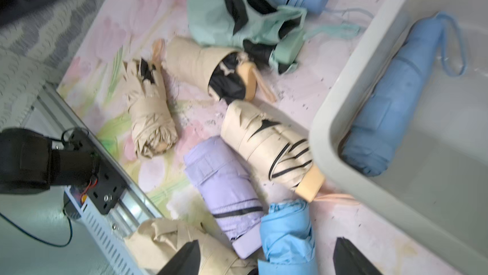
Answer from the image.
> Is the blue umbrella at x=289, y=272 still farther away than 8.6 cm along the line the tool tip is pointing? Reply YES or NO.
NO
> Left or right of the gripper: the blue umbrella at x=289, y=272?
Right, I think.
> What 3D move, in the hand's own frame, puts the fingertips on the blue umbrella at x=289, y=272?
Shift 2.5 cm right, 11.8 cm down and 6.2 cm forward.
